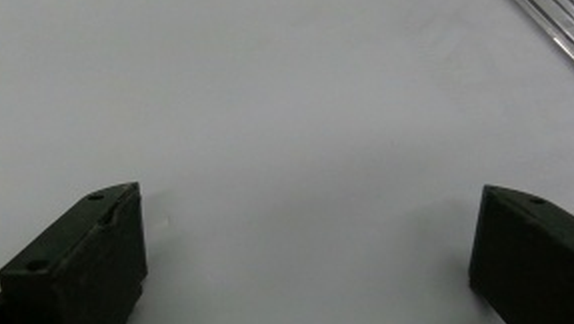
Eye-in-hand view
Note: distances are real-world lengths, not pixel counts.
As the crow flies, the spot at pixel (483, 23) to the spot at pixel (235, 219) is 10.7 centimetres.
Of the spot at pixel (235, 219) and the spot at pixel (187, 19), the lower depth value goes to the spot at pixel (235, 219).
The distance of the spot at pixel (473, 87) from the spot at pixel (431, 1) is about 3.9 centimetres.
